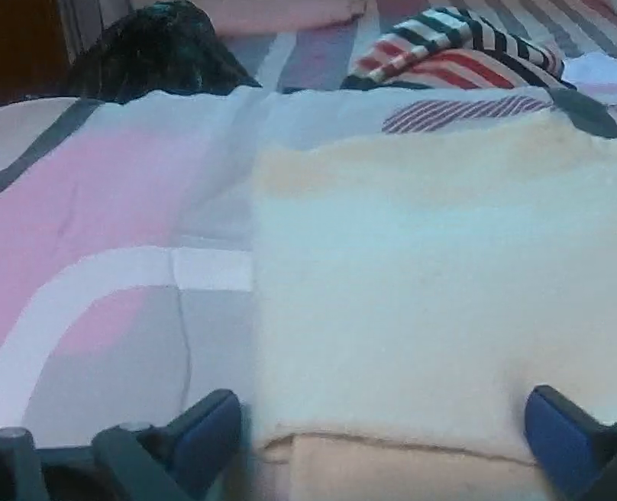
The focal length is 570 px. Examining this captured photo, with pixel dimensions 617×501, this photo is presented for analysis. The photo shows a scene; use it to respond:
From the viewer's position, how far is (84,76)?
650mm

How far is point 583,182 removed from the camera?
0.225m

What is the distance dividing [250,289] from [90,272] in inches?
2.74

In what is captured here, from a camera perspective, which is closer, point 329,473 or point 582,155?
point 329,473

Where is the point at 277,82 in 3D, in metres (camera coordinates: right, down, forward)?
(-0.065, -0.322, 1.060)

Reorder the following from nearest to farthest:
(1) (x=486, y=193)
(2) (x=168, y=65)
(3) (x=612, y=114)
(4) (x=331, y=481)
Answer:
(4) (x=331, y=481), (1) (x=486, y=193), (3) (x=612, y=114), (2) (x=168, y=65)

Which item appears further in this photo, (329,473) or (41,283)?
(41,283)

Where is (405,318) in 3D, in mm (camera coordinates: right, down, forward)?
(30, 21, 177)

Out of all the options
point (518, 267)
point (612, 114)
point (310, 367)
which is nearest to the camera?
point (310, 367)

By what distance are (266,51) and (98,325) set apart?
3.710ft

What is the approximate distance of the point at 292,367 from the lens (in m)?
0.166

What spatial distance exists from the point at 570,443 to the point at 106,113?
1.104 ft

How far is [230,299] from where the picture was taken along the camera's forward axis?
193 millimetres

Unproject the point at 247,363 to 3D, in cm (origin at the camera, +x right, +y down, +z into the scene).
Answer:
(-1.9, 3.4, 17.0)

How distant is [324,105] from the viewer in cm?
31.9

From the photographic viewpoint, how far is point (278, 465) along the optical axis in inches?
5.58

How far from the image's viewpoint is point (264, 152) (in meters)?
0.276

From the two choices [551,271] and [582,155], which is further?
[582,155]

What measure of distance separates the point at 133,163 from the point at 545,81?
22.41 inches

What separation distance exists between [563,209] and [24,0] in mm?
1973

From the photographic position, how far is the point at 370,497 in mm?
131

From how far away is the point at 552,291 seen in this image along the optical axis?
17.8 centimetres

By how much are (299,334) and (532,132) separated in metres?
0.163
